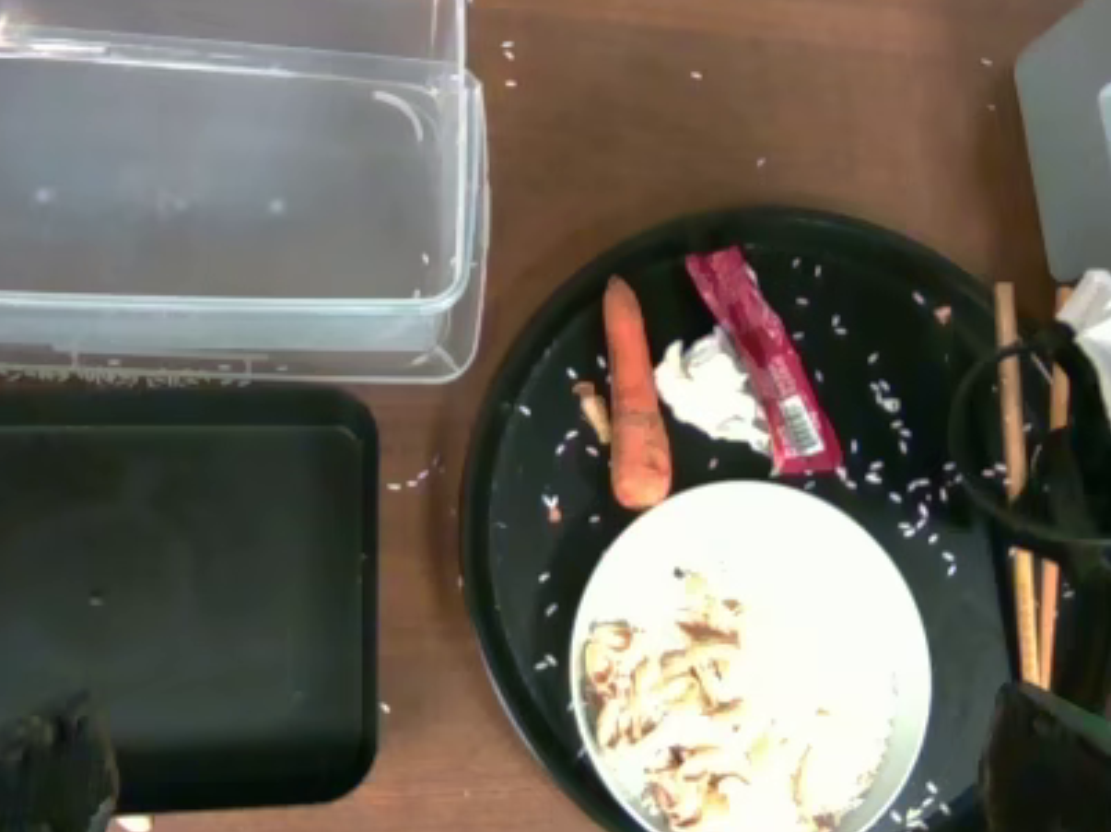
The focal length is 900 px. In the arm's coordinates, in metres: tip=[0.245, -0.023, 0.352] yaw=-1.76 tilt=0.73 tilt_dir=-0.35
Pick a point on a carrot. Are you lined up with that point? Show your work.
Carrot: at (642, 440)
Spot straight below the gripper: (442, 675)
Error right in the picture ≈ 0.095 m
Error up in the picture ≈ 0.116 m
Picture right, in the arm's axes = (cos(yaw), sin(yaw)) = (cos(-1.76), sin(-1.76)) = (-0.188, -0.982)
Picture up, in the arm's axes = (-sin(yaw), cos(yaw)) = (0.982, -0.188)
Move = error right × picture right + error up × picture up = 0.095 × (-0.188, -0.982) + 0.116 × (0.982, -0.188) = (0.096, -0.115) m
New position = tip + move = (0.245, -0.023) + (0.096, -0.115) = (0.341, -0.138) m
Length of the move = √(0.096² + (-0.115)²) = 0.150 m
Lined up (within 0.02 m)? 0.150 ≥ 0.02, so no
